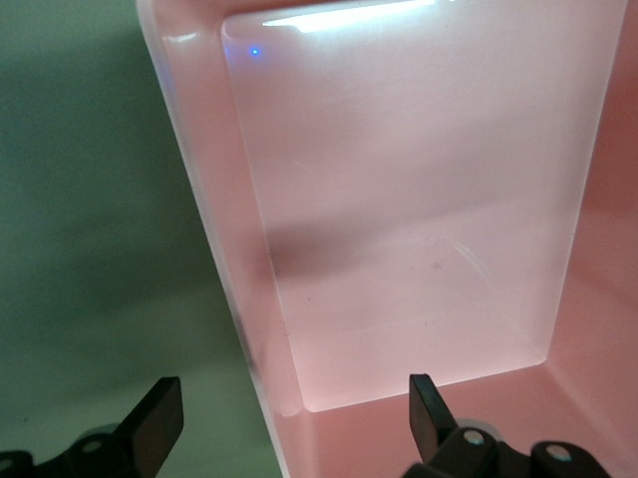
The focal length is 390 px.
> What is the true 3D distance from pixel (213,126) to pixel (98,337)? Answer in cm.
19.2
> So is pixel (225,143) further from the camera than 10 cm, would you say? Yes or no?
Yes
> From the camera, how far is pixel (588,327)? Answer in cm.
28.2
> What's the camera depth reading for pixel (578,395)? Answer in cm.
30.5
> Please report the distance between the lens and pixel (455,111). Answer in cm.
22.1
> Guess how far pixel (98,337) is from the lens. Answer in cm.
26.3
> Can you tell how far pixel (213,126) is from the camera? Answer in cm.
15.2
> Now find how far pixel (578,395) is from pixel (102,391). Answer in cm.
37.0
